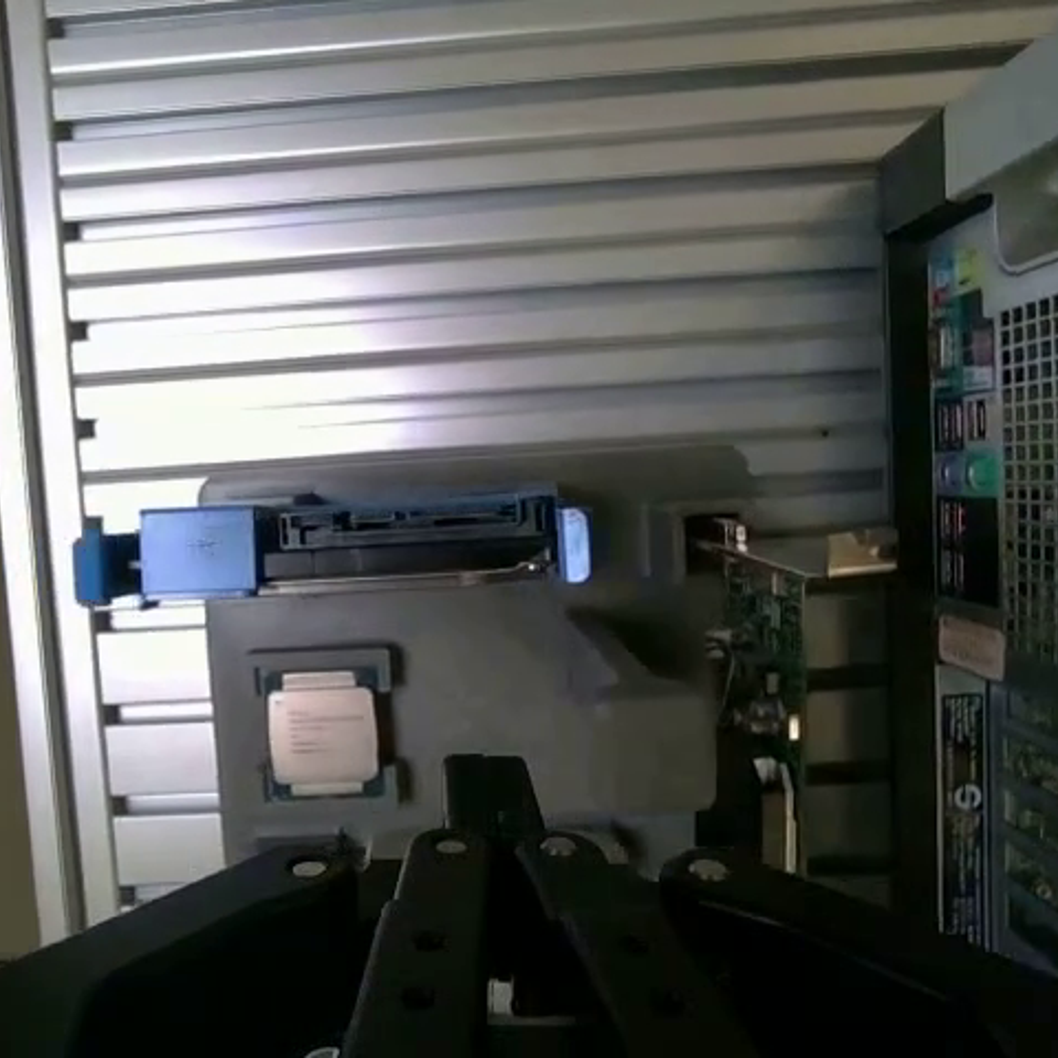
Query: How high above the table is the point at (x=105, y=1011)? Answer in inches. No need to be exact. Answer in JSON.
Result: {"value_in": 11}
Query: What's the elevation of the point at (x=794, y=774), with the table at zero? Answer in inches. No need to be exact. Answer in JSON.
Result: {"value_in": 3}
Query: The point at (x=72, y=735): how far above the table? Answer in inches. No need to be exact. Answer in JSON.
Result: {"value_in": 0}
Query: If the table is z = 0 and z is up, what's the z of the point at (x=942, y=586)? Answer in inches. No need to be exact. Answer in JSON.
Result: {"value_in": 1}
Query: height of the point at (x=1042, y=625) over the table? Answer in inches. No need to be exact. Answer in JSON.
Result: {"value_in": 3}
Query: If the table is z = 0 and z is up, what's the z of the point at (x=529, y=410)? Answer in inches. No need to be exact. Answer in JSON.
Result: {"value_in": 0}
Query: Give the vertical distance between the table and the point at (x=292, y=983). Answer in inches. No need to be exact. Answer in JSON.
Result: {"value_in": 10}
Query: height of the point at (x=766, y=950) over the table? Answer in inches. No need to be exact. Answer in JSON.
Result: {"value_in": 10}
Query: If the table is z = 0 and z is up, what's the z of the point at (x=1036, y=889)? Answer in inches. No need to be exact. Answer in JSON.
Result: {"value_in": 2}
